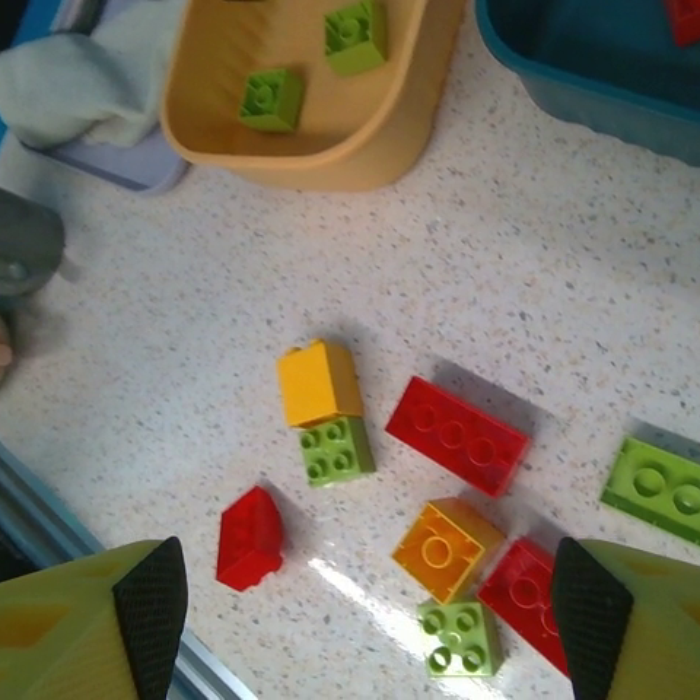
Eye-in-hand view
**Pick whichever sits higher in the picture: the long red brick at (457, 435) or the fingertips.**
the long red brick at (457, 435)

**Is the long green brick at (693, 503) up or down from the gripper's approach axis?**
down

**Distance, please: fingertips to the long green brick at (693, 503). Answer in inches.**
approx. 7.7 inches

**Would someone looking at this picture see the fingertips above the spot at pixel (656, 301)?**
no

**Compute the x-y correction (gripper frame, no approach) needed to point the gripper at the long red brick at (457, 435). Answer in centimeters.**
4.4 centimeters to the right / 8.0 centimeters down

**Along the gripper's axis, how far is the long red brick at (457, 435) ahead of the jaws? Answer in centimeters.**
approx. 15.7 centimeters

